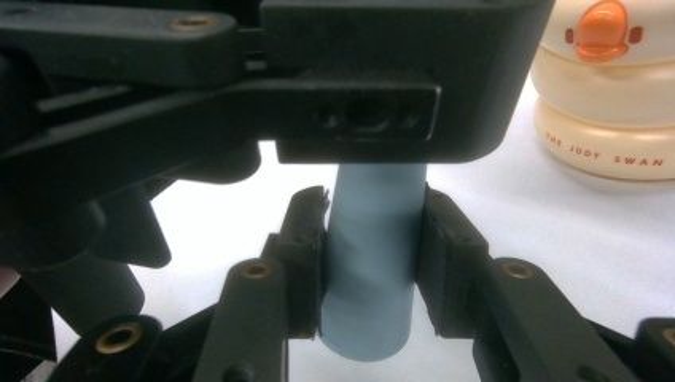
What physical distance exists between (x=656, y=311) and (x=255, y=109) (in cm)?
17.3

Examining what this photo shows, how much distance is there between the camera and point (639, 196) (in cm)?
17.1

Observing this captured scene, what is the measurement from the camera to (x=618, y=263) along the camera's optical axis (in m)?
0.153

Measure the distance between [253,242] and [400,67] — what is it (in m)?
0.231

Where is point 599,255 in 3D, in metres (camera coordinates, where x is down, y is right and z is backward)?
(0.030, 0.122, -0.159)

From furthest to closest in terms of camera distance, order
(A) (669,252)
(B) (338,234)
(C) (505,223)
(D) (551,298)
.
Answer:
(C) (505,223) → (A) (669,252) → (B) (338,234) → (D) (551,298)

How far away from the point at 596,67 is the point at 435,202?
0.117 meters

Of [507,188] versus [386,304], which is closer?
[386,304]

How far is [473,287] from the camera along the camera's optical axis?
0.243 ft

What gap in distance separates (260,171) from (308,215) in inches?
10.15

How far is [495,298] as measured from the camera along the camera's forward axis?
0.213ft

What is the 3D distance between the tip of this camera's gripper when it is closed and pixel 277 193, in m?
0.194

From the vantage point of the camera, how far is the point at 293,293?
7.7 centimetres

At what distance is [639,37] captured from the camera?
0.128 m

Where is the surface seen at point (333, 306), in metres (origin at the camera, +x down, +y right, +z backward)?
(0.031, -0.001, -0.094)

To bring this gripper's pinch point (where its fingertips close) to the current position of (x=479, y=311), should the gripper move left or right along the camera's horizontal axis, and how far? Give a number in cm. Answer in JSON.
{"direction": "right", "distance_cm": 2.1}

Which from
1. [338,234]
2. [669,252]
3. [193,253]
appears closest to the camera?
[338,234]

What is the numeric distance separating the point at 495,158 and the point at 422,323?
122 mm

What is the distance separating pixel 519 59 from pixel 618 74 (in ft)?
0.429

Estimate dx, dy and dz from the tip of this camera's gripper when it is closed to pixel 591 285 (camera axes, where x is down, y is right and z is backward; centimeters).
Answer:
(3.5, 10.3, -3.9)

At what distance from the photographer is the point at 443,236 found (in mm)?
78

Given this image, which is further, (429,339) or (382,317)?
(429,339)

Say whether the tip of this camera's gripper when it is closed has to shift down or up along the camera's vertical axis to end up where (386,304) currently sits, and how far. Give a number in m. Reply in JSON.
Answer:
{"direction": "down", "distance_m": 0.024}

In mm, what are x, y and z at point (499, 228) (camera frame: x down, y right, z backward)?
(21, 89, -189)

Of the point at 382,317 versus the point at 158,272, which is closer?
the point at 382,317

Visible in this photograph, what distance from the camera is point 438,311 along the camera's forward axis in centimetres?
7.8

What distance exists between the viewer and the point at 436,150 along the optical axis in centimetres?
6.0
